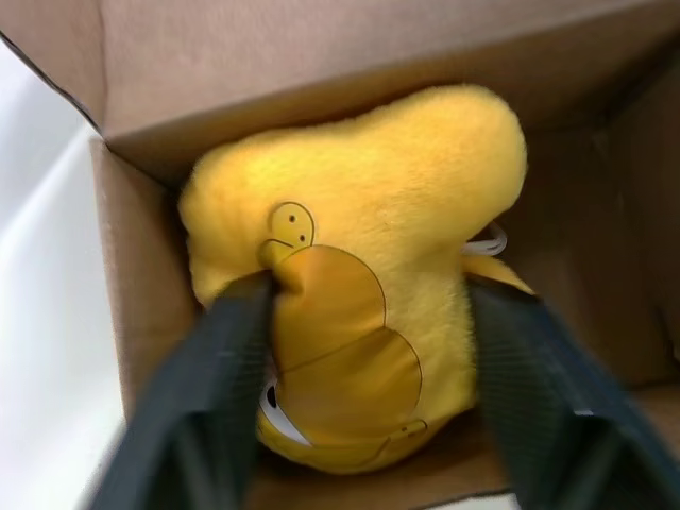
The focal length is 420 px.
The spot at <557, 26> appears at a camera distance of 77 mm.
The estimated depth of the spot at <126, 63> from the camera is 87 mm.
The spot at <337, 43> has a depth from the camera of 81 mm.
